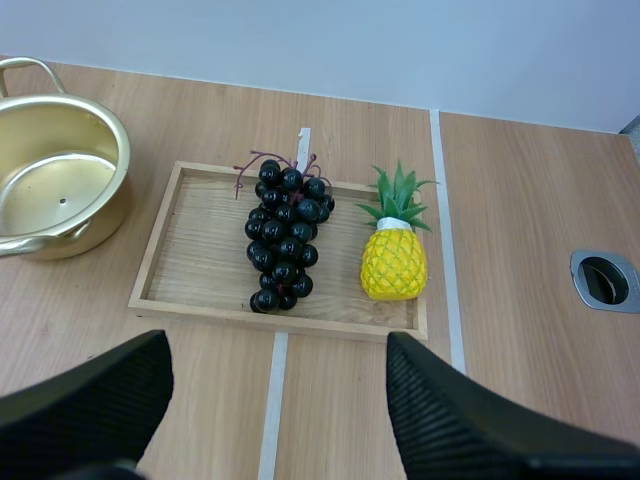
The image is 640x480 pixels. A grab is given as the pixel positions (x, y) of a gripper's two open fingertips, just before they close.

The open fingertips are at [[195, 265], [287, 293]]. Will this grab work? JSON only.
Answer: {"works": false, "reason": "finger_hits_object"}

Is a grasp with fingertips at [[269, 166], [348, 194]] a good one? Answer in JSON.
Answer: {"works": false, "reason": "slips"}

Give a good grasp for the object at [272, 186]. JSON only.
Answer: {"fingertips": [[233, 237], [327, 250]]}

